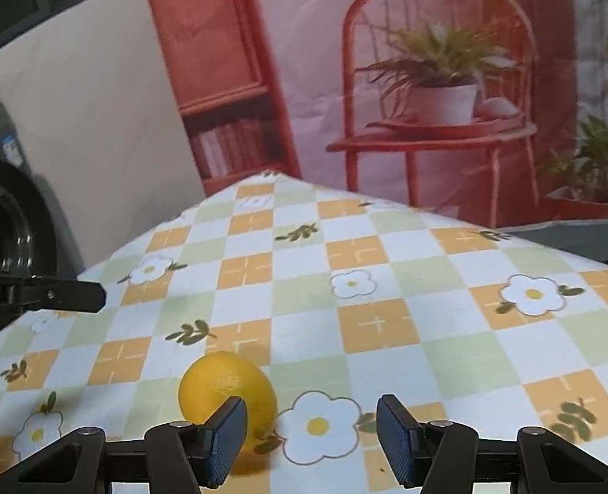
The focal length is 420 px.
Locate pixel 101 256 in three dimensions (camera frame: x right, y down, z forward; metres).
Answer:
(-0.694, 0.017, 1.334)

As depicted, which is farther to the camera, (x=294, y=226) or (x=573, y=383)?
(x=294, y=226)

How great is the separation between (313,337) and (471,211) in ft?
2.387

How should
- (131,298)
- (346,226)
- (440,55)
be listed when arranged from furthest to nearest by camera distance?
(440,55)
(346,226)
(131,298)

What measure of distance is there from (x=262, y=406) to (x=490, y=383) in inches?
5.83

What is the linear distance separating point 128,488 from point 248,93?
0.739 meters

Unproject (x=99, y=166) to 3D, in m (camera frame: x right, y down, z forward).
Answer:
(-0.625, -0.263, 1.185)

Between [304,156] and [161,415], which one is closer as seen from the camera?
[161,415]

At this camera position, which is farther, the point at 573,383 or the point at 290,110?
the point at 290,110

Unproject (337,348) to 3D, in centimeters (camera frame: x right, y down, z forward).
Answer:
(2.5, 7.4, 30.6)

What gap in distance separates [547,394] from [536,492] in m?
0.213

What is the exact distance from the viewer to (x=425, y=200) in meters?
0.915

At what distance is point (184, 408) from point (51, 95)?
48.39 inches

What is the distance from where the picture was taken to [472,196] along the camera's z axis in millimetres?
901

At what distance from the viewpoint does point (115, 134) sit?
114.2cm

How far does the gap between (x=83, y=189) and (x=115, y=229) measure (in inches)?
6.86

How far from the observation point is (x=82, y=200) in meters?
1.235

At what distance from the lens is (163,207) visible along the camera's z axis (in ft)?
4.106

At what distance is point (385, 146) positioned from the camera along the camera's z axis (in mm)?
862

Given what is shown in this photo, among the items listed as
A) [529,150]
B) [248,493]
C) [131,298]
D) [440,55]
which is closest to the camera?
[248,493]

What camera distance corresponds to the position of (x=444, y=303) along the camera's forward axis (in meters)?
0.325

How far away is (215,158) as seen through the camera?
866 mm

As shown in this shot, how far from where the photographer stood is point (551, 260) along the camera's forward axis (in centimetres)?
35.0
